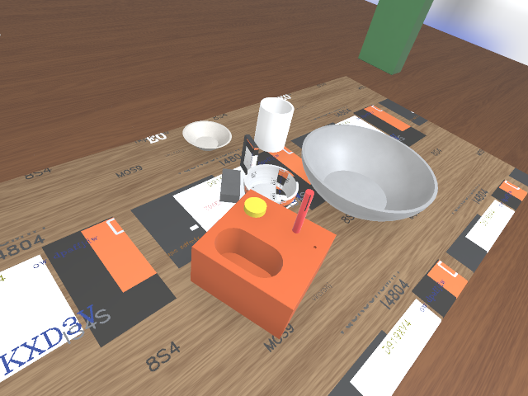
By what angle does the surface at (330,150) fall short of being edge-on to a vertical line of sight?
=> about 42 deg
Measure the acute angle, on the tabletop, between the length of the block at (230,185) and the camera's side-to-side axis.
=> about 88 deg
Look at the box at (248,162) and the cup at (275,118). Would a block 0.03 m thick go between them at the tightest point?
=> yes
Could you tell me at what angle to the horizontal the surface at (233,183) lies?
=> about 0 deg
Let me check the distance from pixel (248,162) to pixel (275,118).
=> about 0.10 m
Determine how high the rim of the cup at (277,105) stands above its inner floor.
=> about 0.08 m
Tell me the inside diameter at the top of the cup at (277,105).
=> about 0.05 m
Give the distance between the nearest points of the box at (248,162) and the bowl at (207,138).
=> about 0.04 m
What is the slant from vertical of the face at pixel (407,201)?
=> about 44 deg
